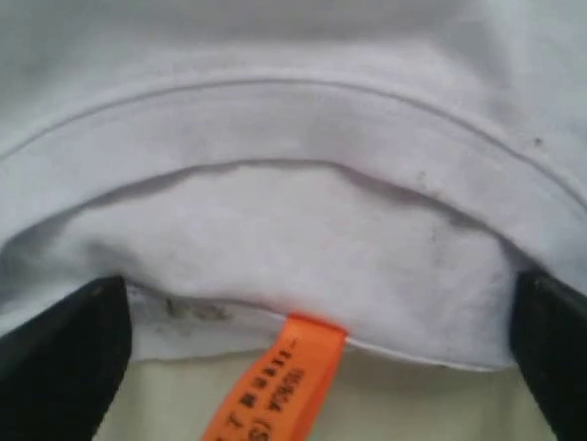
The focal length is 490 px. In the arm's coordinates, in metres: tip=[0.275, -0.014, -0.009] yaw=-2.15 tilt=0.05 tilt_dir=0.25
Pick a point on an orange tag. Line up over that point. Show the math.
Orange tag: pixel (302, 368)
Spot straight below the gripper: (324, 310)
Offset right in the image ≈ -0.004 m
Offset up in the image ≈ 0.004 m
Image right, in the arm's axes = (cos(yaw), sin(yaw)) = (cos(-2.15), sin(-2.15)) = (-0.547, -0.837)
Image up, in the arm's axes = (-sin(yaw), cos(yaw)) = (0.837, -0.547)
Move = offset right × image right + offset up × image up = -0.004 × (-0.547, -0.837) + 0.004 × (0.837, -0.547) = (0.006, 0.001) m
Goal = tip + move = (0.275, -0.014) + (0.006, 0.001) = (0.281, -0.013) m
Distance to move = √(0.006² + 0.001²) = 0.006 m
Lined up already (within 0.02 m)? 0.006 < 0.02, so yes
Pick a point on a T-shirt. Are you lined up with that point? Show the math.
T-shirt: pixel (349, 144)
Spot straight below the gripper: (324, 310)
Offset right in the image ≈ 0.005 m
Offset up in the image ≈ 0.040 m
Image right, in the arm's axes = (cos(yaw), sin(yaw)) = (cos(-2.15), sin(-2.15)) = (-0.547, -0.837)
Image up, in the arm's axes = (-sin(yaw), cos(yaw)) = (0.837, -0.547)
Move = offset right × image right + offset up × image up = 0.005 × (-0.547, -0.837) + 0.040 × (0.837, -0.547) = (0.031, -0.026) m
Goal = tip + move = (0.275, -0.014) + (0.031, -0.026) = (0.306, -0.040) m
Distance to move = √(0.031² + (-0.026)²) = 0.040 m
Lined up (within 0.02 m)? 0.040 ≥ 0.02, so no
